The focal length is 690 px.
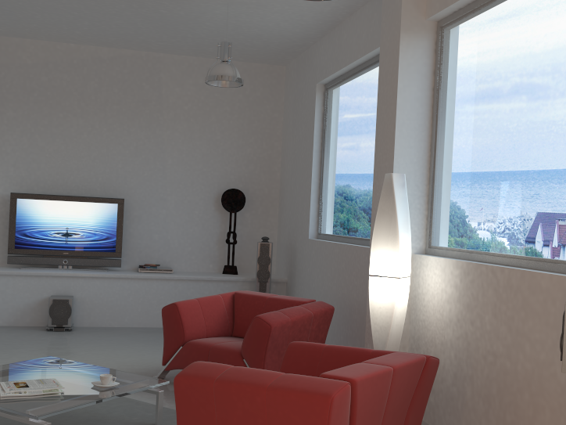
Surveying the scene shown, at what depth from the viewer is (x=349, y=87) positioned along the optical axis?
7345mm

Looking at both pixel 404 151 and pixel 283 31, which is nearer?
pixel 404 151

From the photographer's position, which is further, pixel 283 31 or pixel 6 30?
pixel 6 30

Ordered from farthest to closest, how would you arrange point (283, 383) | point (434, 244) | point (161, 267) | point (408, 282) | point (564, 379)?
point (161, 267) > point (434, 244) > point (408, 282) > point (564, 379) > point (283, 383)

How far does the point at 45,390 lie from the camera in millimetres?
4133

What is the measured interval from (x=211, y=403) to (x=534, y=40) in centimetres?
284

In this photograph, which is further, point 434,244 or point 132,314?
point 132,314

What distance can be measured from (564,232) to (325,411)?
1.81 meters

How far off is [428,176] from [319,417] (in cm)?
289

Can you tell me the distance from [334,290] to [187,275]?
2358mm

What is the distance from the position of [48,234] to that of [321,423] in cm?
643

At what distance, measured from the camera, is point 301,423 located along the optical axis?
9.77ft

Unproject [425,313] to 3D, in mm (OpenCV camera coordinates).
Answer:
(1051, 743, 5102)

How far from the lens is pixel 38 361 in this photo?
5.04 m

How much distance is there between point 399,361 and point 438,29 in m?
2.93

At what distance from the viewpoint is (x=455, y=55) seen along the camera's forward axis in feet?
16.9

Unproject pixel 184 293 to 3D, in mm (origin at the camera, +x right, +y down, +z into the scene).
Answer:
(-1221, 1002, 8606)

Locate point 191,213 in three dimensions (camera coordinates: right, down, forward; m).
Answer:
(-1.21, 0.01, 9.23)

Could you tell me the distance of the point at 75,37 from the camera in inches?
334

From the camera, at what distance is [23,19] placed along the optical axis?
7775 millimetres

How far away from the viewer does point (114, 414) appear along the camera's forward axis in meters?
4.77

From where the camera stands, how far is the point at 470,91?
4.90 m

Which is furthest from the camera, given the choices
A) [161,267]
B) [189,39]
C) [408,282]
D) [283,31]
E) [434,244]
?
[161,267]
